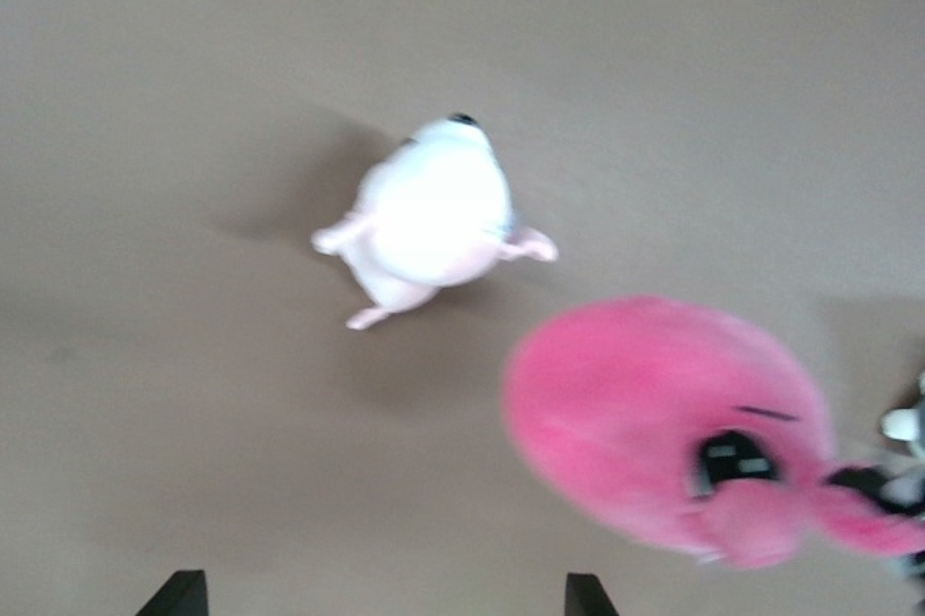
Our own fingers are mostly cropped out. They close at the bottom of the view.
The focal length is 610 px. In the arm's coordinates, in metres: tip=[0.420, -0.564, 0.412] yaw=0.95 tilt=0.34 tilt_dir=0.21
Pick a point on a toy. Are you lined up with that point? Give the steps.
Toy: pixel (428, 225)
Spot straight below the gripper: (295, 311)
Error right in the image: about 0.080 m
Error up in the image: about 0.083 m
Image right, in the arm's axes = (cos(yaw), sin(yaw)) = (cos(0.95), sin(0.95)) = (0.582, 0.813)
Image up, in the arm's axes = (-sin(yaw), cos(yaw)) = (-0.813, 0.582)
Move = error right * image right + error up * image up = 0.080 * (0.582, 0.813) + 0.083 * (-0.813, 0.582) = (-0.021, 0.113) m
Target = tip + move = (0.420, -0.564) + (-0.021, 0.113) = (0.399, -0.451) m
Distance to move = sqrt((-0.021)^2 + 0.113^2) = 0.115 m
Lined up (within 0.02 m)? 0.115 >= 0.02, so no
